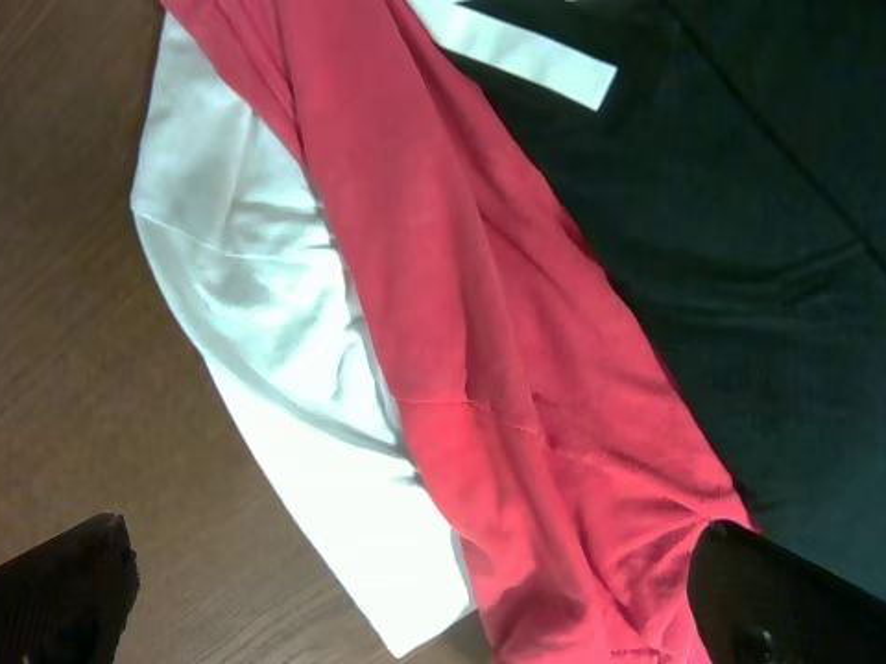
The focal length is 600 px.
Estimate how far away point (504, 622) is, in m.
0.240
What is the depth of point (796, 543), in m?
0.216
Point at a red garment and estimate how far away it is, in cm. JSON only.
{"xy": [574, 476], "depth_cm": 22.6}
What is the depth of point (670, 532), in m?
0.225
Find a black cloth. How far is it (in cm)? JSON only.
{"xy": [776, 176], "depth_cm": 19.8}
